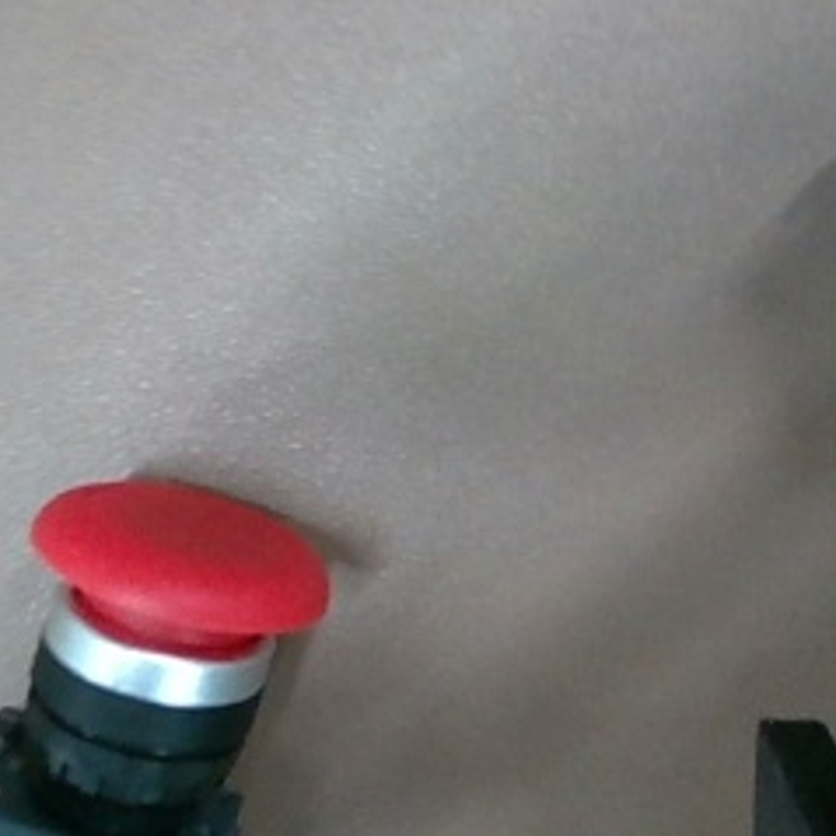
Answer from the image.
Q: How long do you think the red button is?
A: 1.4in
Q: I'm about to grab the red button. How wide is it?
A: 0.9in
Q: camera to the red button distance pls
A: 6.6in
